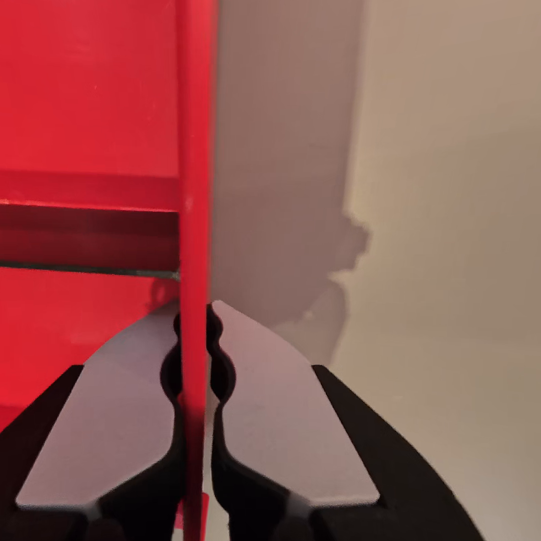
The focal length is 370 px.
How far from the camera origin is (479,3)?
14.8 centimetres

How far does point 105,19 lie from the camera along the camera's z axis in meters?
0.137

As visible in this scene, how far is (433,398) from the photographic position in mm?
195

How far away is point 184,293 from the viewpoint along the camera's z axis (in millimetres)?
85

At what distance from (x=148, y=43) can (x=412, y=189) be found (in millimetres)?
113

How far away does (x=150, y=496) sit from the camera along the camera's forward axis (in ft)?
0.200

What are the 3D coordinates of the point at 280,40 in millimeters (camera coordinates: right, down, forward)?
(1, -80, 150)

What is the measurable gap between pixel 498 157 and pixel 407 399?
0.369 feet

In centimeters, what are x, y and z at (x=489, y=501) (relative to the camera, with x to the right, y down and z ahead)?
(12.0, 13.2, 21.5)

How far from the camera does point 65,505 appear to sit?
0.053 metres

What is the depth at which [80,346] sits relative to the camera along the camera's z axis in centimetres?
18.2

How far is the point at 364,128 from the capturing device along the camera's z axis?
0.158m

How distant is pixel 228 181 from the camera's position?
0.164 metres

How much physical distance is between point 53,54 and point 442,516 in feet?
0.599

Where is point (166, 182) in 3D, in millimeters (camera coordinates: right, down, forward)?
(-45, -35, 155)
